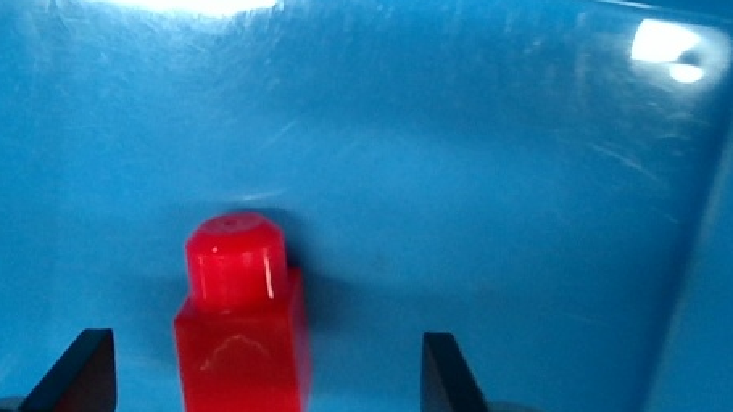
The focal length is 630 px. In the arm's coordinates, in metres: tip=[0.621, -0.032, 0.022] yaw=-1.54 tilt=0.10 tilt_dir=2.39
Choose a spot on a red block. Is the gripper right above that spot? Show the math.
Red block: at (242, 335)
Going straight down, the gripper lands at: (267, 378)
Offset right in the picture ≈ -0.006 m
Offset up in the picture ≈ 0.014 m
Picture right, in the arm's axes = (cos(yaw), sin(yaw)) = (cos(-1.54), sin(-1.54)) = (0.031, -1.000)
Picture up, in the arm's axes = (-sin(yaw), cos(yaw)) = (1.000, 0.031)
Move = offset right × picture right + offset up × picture up = -0.006 × (0.031, -1.000) + 0.014 × (1.000, 0.031) = (0.014, 0.006) m
Goal = tip + move = (0.621, -0.032) + (0.014, 0.006) = (0.635, -0.026) m
Distance to move = √(0.014² + 0.006²) = 0.015 m
Lined up (within 0.02 m)? 0.015 < 0.02, so yes
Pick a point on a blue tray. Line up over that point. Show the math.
Blue tray: at (511, 90)
Going straight down, the gripper lands at: (267, 378)
Offset right in the picture ≈ 0.067 m
Offset up in the picture ≈ 0.073 m
Picture right, in the arm's axes = (cos(yaw), sin(yaw)) = (cos(-1.54), sin(-1.54)) = (0.031, -1.000)
Picture up, in the arm's axes = (-sin(yaw), cos(yaw)) = (1.000, 0.031)
Move = offset right × picture right + offset up × picture up = 0.067 × (0.031, -1.000) + 0.073 × (1.000, 0.031) = (0.075, -0.065) m
Goal = tip + move = (0.621, -0.032) + (0.075, -0.065) = (0.696, -0.097) m
Distance to move = √(0.075² + (-0.065)²) = 0.099 m
Lined up already (within 0.02 m)? 0.099 ≥ 0.02, so no
